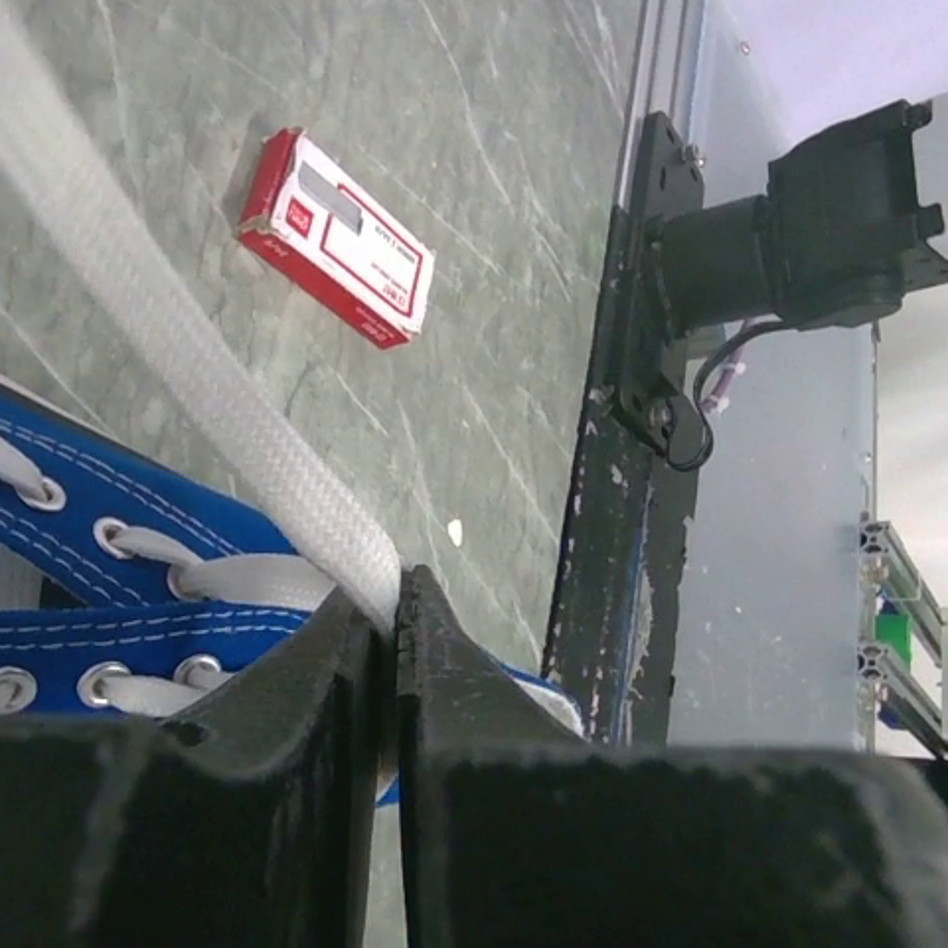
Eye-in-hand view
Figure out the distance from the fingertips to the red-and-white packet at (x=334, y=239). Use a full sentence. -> Right now, the red-and-white packet at (x=334, y=239) is 15.3cm from the gripper tips.
